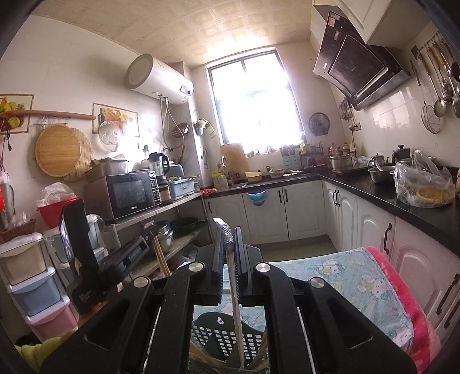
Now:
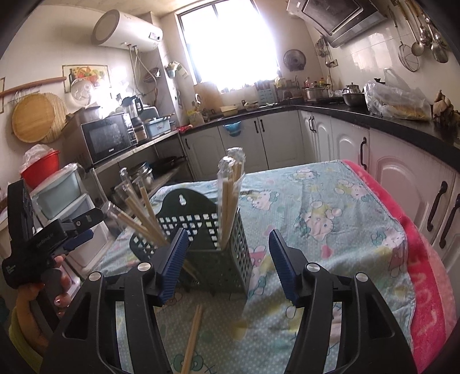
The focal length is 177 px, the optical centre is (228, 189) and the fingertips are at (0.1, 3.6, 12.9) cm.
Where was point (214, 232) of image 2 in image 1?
[248, 352]
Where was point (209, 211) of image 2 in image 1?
[245, 332]
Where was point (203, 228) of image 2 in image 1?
[237, 346]
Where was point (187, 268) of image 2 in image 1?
[217, 370]
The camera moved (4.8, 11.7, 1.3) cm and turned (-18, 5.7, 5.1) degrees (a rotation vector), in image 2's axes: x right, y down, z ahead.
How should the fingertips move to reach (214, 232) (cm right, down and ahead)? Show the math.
In image 1: (248, 352)
Lens distortion: too large to triangulate
Depth ≈ 28.0 cm
Right of the camera ≈ -2.2 cm
Down from the camera ≈ 7.0 cm
From the fingertips = (right, down, depth) - fingertips = (-2.2, 7.0, 28.0) - (0.1, 3.6, 12.9) = (-2.3, 3.4, 15.1) cm
Would the fingertips close on that exact spot? no
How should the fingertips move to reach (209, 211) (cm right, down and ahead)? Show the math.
In image 1: (245, 332)
Lens distortion: too large to triangulate
Depth ≈ 26.4 cm
Right of the camera = (x - centre x) × depth / focal length = (209 - 228) × 26.4 / 177 = -2.8 cm
Down from the camera = (y - centre y) × depth / focal length = (211 - 189) × 26.4 / 177 = 3.3 cm
From the fingertips = (right, down, depth) - fingertips = (-2.8, 3.3, 26.4) - (0.1, 3.6, 12.9) = (-2.9, -0.3, 13.5) cm
Would the fingertips close on that exact spot? no
